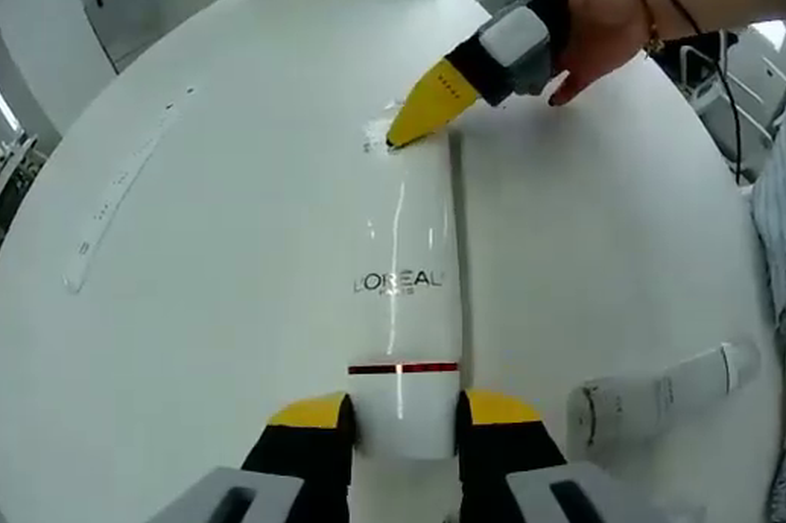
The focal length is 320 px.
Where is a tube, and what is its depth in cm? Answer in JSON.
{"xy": [403, 371], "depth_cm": 10.2}
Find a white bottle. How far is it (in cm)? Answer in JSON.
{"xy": [613, 409], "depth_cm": 10.9}
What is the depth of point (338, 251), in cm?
16.7
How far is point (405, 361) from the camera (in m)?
0.104
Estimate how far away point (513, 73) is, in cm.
12.2
